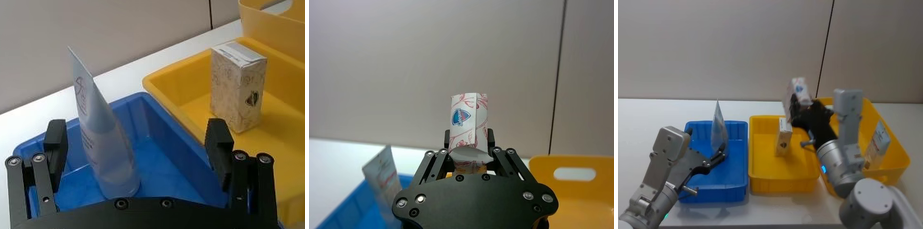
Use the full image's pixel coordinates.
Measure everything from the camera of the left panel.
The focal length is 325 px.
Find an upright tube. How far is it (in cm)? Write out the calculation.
Pixel: (99, 129)
Edges: (81, 130), (114, 116)
Apparent size = √((114 − 81)² + (130 − 116)²) = 36 px
Real size ≈ 3.2 cm
Distance = focal length × real size / apparent size = 325 × 3.2 / 36 = 28.9 cm
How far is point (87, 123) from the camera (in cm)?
27.0
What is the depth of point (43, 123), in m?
0.487
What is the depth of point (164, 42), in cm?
61.2
